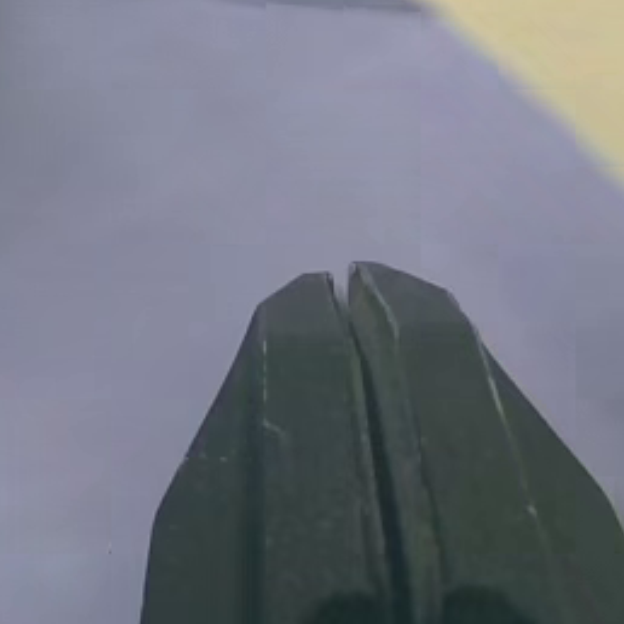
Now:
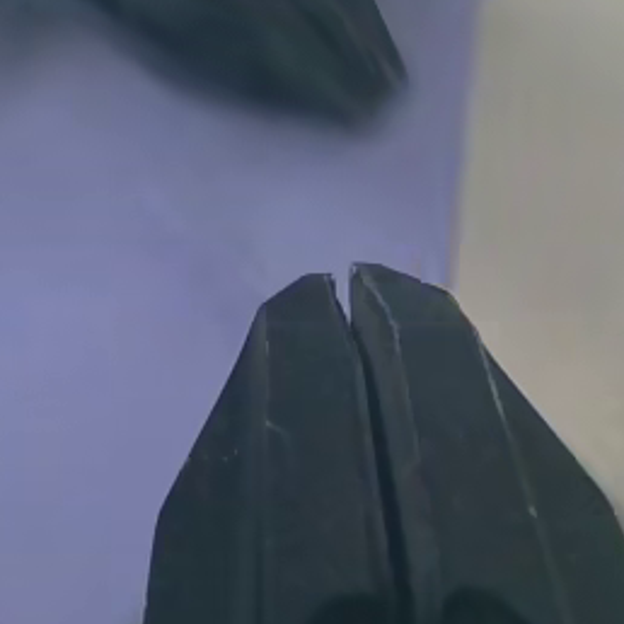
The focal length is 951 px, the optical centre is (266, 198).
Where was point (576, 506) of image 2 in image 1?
on the gripper
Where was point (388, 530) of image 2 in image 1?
on the gripper
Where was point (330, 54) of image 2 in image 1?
moved
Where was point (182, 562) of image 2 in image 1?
on the gripper
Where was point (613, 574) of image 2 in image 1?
on the gripper
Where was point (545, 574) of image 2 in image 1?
on the gripper
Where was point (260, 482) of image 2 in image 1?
on the gripper
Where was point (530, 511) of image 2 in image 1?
on the gripper
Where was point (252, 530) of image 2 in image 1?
on the gripper
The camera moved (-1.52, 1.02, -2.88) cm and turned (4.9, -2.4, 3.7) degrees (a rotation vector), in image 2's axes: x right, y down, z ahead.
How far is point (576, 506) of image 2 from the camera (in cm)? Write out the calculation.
In image 1: it moves with the camera, so can't triangulate
Depth ≈ 6.3 cm
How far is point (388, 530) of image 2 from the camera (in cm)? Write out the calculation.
In image 1: it moves with the camera, so can't triangulate
Depth ≈ 6.2 cm
